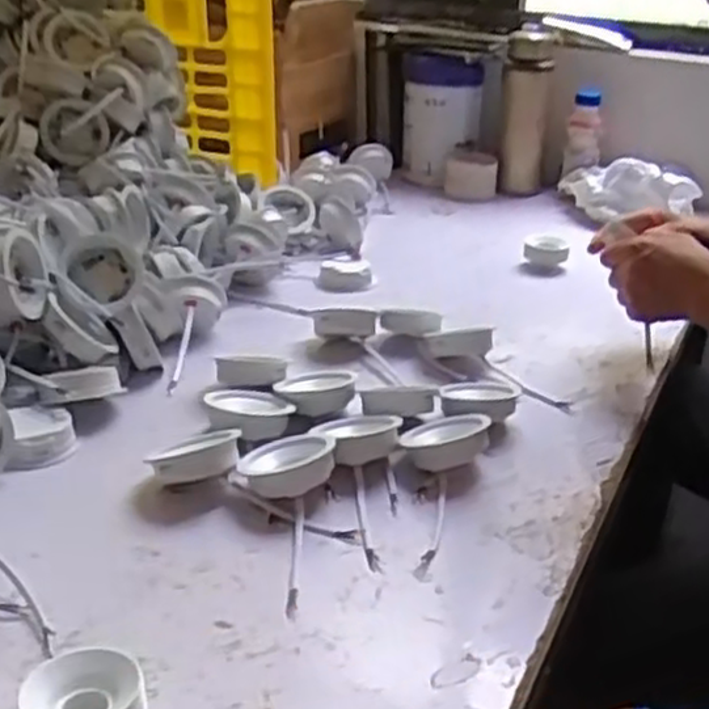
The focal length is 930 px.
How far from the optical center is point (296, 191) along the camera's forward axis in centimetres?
127.1

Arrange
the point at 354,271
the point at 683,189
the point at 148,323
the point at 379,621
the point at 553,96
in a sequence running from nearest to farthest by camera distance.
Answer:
1. the point at 379,621
2. the point at 148,323
3. the point at 354,271
4. the point at 683,189
5. the point at 553,96

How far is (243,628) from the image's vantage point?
0.55 metres

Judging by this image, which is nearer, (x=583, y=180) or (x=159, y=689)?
(x=159, y=689)

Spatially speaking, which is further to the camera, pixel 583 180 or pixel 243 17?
pixel 583 180

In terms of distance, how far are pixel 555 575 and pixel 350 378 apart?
29.6 cm

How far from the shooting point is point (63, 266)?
0.84 m

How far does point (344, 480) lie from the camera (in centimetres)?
70.1

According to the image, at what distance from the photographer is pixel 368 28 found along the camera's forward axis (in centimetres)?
169.1

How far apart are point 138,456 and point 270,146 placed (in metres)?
0.69

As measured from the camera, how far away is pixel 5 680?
516 millimetres

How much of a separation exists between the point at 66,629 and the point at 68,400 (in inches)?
10.19

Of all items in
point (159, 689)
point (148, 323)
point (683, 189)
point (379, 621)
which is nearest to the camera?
point (159, 689)

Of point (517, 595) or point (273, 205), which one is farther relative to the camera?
point (273, 205)

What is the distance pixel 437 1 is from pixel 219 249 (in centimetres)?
87.7

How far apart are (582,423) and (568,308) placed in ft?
0.97

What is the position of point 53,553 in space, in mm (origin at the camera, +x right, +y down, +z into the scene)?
(-202, 134, 630)

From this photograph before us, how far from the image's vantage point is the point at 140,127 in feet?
3.83

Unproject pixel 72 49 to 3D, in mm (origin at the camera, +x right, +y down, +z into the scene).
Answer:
(-356, -386, 1230)

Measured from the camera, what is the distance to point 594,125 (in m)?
1.53

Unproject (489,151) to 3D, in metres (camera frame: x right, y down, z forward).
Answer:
(0.228, -0.341, 1.570)

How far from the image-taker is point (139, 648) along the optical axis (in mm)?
540

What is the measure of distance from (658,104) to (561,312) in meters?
0.62
